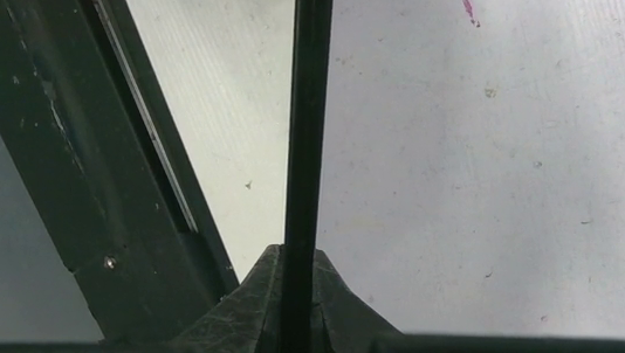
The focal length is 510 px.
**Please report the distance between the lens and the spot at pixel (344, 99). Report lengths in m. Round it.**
It's 0.29 m away.

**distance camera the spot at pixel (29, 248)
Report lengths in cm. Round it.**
Close to 44 cm.

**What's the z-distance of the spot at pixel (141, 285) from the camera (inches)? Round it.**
The spot at pixel (141, 285) sits about 16 in away.

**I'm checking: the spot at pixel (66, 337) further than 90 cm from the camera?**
no

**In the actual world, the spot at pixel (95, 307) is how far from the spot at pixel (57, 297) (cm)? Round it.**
The distance is about 5 cm.

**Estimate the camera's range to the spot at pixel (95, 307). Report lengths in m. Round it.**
Estimated at 0.43 m.

